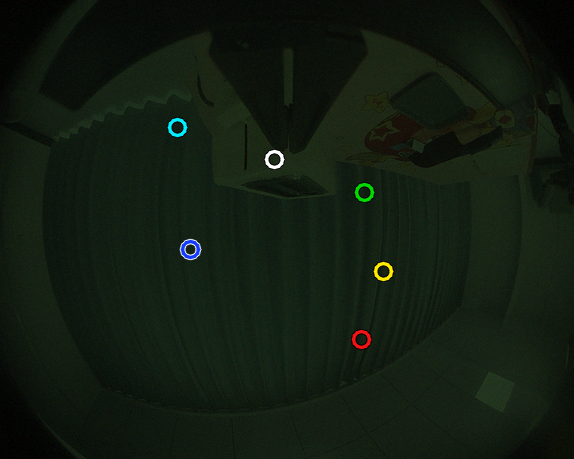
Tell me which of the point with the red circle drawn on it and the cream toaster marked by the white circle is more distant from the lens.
the point with the red circle drawn on it
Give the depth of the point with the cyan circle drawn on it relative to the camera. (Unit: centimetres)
roughly 79 centimetres
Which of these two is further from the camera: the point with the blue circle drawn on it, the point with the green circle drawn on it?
the point with the green circle drawn on it
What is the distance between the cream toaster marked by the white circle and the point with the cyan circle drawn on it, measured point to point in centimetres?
roughly 116 centimetres
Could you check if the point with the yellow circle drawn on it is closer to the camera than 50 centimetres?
no
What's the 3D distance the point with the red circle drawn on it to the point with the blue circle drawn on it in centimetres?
roughly 163 centimetres
